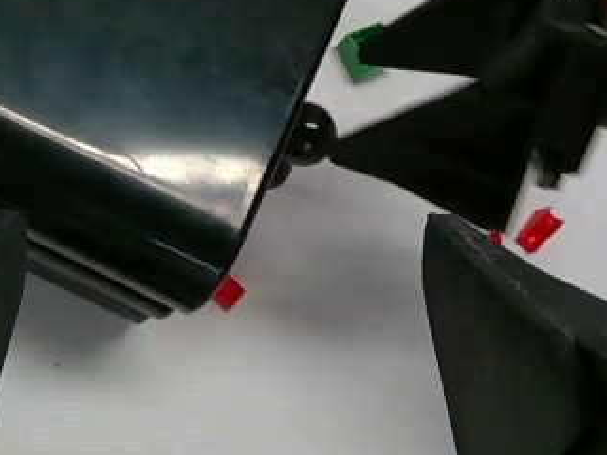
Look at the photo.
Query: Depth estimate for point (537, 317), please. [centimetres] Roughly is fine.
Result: Estimated at 9 cm.
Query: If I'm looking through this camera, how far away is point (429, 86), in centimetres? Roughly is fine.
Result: The depth is 57 cm.
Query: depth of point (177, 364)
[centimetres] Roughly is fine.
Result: Depth: 46 cm.
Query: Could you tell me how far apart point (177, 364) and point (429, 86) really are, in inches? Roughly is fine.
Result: Looks like 11 in.
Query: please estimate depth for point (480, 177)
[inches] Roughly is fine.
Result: Roughly 12 in from the viewpoint.
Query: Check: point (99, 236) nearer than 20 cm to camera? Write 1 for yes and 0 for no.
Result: 0
